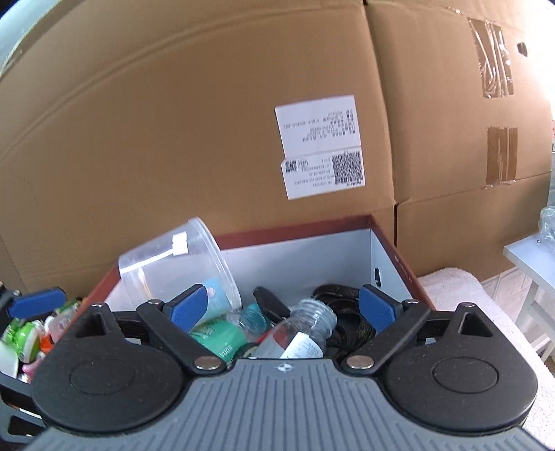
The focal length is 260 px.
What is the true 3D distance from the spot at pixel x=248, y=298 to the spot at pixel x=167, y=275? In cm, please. 11.7 cm
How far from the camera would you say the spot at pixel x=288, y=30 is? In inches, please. 7.0 in.
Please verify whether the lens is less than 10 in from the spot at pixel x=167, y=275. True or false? True.
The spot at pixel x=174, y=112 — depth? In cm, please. It's 20.8 cm away.
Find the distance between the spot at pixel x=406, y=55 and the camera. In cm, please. About 18.1 cm from the camera.
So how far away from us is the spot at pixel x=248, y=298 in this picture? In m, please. The camera is 0.274 m from the spot at pixel x=248, y=298.
